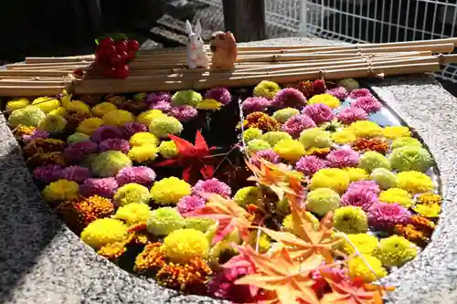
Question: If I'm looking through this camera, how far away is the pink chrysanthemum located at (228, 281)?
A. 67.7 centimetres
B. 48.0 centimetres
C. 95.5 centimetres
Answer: C

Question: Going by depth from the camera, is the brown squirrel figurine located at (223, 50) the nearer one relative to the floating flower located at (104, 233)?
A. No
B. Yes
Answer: A

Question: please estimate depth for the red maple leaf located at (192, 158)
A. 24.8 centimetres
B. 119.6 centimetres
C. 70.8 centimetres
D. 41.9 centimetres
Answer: B

